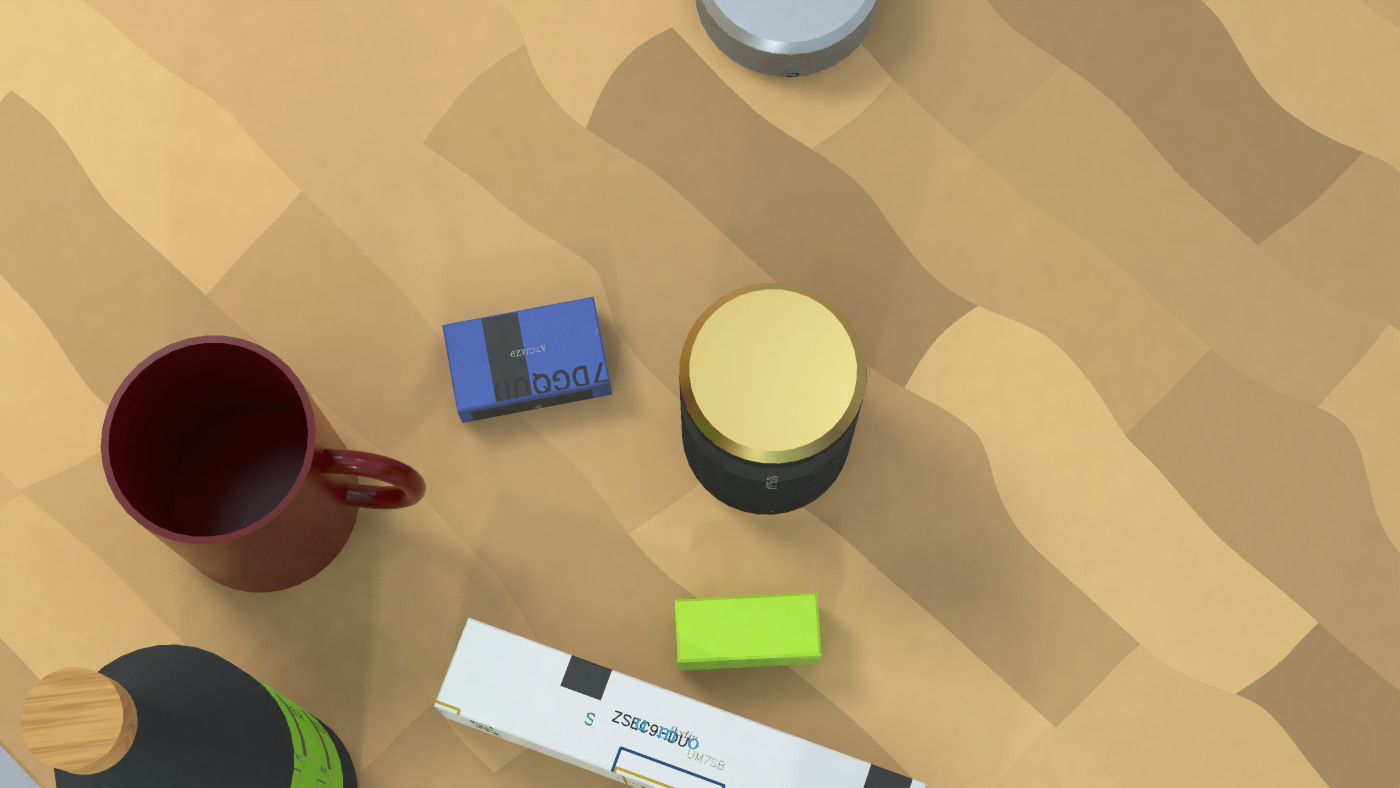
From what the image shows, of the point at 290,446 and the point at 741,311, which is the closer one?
the point at 741,311

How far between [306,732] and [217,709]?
0.104 metres

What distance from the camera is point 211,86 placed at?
1.026 m

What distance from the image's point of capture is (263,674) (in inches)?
37.73

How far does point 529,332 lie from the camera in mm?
973

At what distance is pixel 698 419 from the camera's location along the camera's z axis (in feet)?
2.871

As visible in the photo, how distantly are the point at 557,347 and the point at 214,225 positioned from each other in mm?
172

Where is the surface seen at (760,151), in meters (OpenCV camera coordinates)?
(0.028, -0.111, 1.017)

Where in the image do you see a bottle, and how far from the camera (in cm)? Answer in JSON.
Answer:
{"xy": [177, 727], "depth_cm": 71.8}

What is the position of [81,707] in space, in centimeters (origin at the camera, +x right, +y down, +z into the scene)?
(-18.1, 9.2, 65.5)

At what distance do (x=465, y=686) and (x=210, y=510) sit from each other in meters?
0.149

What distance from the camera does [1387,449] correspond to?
3.220ft

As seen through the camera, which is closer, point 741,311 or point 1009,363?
point 741,311

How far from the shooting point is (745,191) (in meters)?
1.012

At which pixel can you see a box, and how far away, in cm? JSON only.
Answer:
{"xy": [526, 359], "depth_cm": 97.0}

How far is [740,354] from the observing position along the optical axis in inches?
34.61

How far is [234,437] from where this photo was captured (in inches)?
38.60

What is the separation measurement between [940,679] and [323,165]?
1.184 ft

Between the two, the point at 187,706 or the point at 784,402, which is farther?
the point at 784,402
